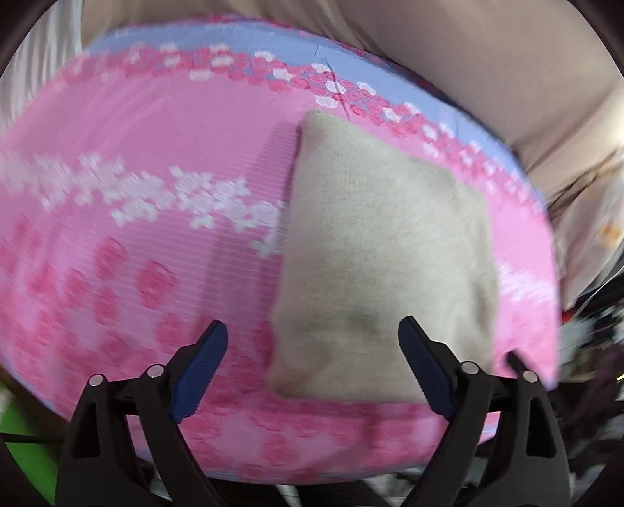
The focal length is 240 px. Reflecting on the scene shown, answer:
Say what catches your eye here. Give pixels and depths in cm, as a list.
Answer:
- folded beige knit garment (382,257): 15.1 cm
- pink rose-print sheet (137,203): 17.8 cm

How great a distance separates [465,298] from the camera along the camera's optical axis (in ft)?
0.593

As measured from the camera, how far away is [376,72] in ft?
1.293

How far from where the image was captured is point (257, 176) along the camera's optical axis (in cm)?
22.7

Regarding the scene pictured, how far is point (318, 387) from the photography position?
0.121 metres

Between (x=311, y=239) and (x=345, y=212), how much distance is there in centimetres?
3.1

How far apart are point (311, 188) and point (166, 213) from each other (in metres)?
0.133

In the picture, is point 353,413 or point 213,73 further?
point 213,73

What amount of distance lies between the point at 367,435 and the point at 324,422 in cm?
5.0

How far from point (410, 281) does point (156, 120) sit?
12.27 inches

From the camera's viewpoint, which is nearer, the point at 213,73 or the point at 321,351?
the point at 321,351

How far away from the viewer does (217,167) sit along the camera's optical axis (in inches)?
8.52

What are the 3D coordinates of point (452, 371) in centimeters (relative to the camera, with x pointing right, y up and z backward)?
(5.0, -4.2, -6.7)

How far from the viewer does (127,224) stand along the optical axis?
0.170m

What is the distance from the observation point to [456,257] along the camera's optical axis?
18.4 centimetres

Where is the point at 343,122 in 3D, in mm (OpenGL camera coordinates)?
(31, 131, -214)

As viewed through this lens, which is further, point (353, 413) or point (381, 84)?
point (381, 84)

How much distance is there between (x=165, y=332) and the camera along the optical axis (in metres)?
0.158
